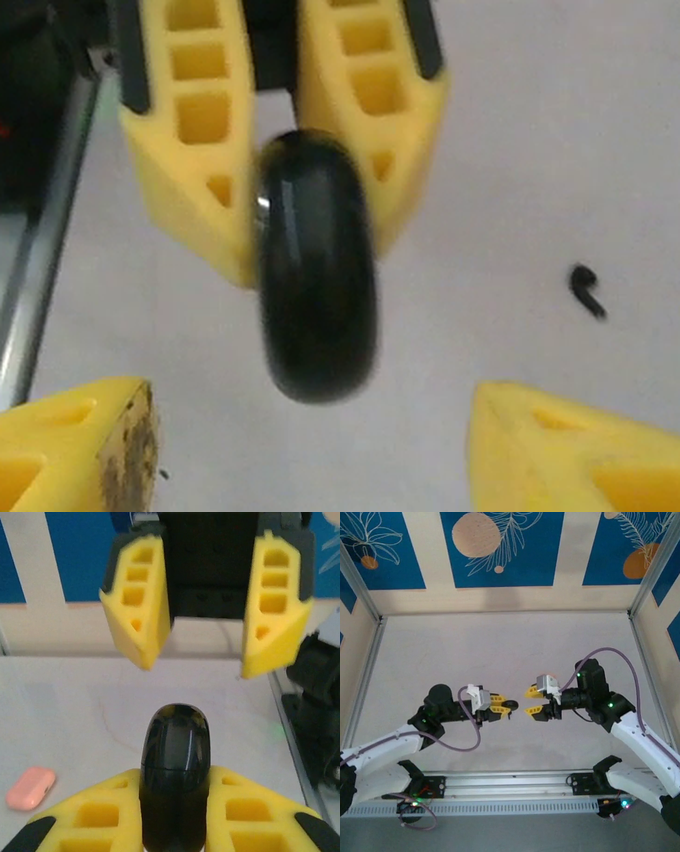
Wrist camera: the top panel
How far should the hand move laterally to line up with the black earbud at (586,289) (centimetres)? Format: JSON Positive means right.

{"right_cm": 16}

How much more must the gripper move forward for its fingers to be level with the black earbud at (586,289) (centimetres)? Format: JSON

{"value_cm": 26}

